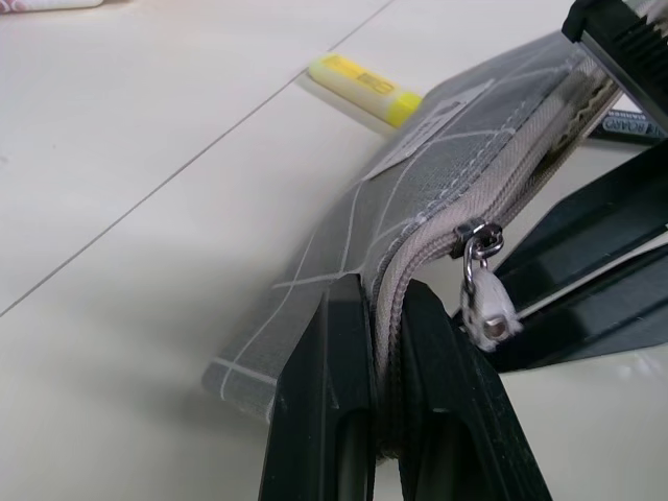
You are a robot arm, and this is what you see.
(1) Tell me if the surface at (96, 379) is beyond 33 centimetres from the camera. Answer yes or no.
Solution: No
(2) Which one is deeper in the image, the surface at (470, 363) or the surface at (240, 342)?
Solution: The surface at (240, 342)
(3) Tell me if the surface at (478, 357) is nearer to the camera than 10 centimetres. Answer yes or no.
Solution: Yes
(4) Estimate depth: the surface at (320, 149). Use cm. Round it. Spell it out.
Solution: Twenty-five centimetres
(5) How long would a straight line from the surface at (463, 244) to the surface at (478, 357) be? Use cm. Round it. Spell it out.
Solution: Three centimetres
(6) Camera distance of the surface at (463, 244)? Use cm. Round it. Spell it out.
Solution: Eight centimetres
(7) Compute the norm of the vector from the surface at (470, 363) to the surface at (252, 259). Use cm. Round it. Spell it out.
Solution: Fifteen centimetres
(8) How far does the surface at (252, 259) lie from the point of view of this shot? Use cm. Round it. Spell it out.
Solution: Twenty centimetres
